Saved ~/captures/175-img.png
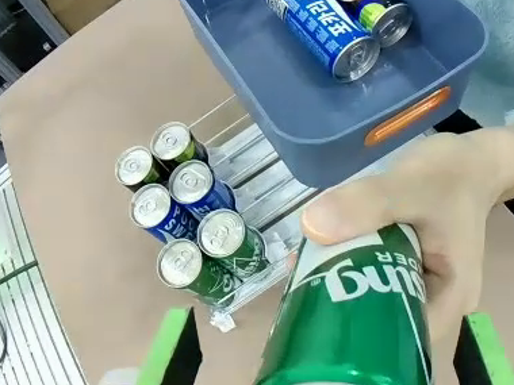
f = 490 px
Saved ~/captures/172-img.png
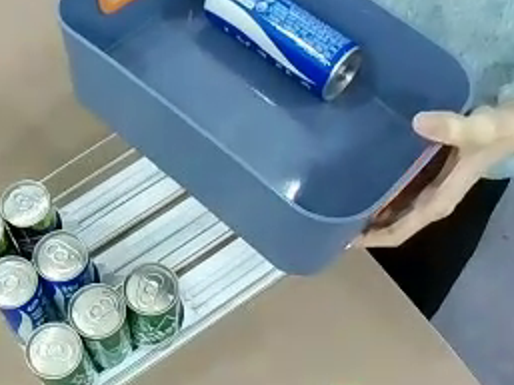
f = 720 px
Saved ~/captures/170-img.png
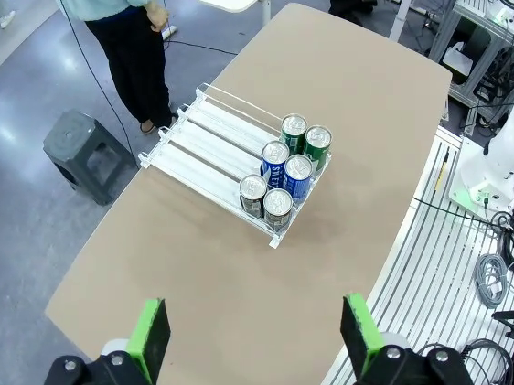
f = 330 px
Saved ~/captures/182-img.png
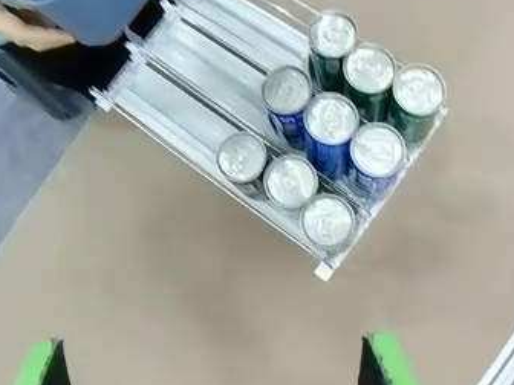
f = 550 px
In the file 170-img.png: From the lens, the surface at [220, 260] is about 26.6 inches away.
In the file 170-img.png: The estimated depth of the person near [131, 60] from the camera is 48.8 inches.
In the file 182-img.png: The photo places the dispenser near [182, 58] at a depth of 27.8 inches.
